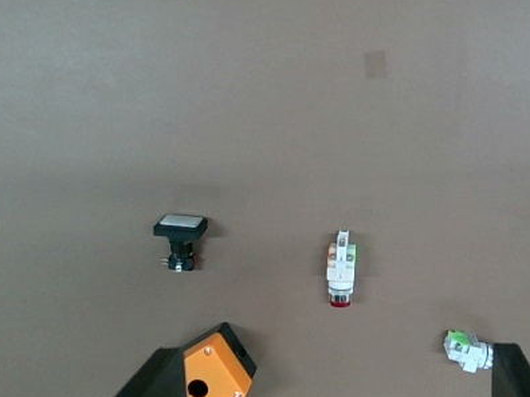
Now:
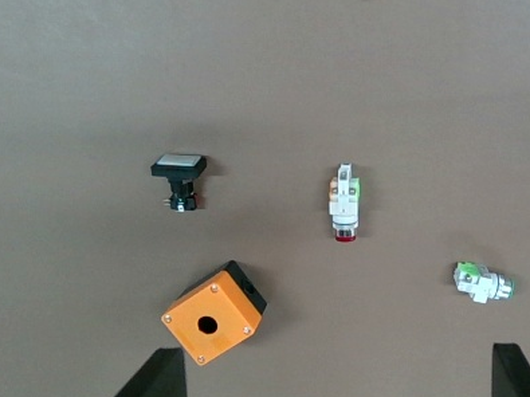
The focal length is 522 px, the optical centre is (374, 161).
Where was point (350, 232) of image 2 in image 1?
[345, 298]
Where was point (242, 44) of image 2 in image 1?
[251, 113]
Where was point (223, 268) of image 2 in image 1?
[216, 330]
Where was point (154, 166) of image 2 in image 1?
[157, 226]
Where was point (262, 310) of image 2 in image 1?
[252, 374]
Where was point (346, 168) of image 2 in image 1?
[345, 235]
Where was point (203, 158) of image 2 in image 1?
[205, 220]
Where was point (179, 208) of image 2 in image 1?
[176, 268]
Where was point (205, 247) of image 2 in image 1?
[200, 308]
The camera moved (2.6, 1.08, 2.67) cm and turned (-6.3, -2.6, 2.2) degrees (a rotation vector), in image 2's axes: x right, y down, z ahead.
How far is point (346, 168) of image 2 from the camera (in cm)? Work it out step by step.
Match in image 1: (345, 235)
Lens distortion: small
Corrected for the turn = (345, 235) rotated by (6.3, 2.6, -2.2) degrees = (371, 178)
Parallax in x = 371 - 346 = 25 px
Pixels from centre = 371 - 374 = -3 px
Depth = (focal length × move right - pixels from centre × move ahead) / parallax = (522 × 2.6 - (-3) × 2.67) / 25 = (1357.2 - (-8.01)) / 25 = 1365.21 / 25 = 54.6 cm
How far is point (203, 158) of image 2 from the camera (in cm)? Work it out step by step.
Match in image 1: (205, 220)
Lens distortion: small
Corrected for the turn = (205, 220) rotated by (6.3, 2.6, -2.2) degrees = (233, 168)
Parallax in x = 233 - 203 = 30 px
Pixels from centre = 233 - 374 = -141 px
Depth = (focal length × move right - pixels from centre × move ahead) / parallax = (522 × 2.6 - (-141) × 2.67) / 30 = (1357.2 - (-376.47)) / 30 = 1733.67 / 30 = 57.8 cm
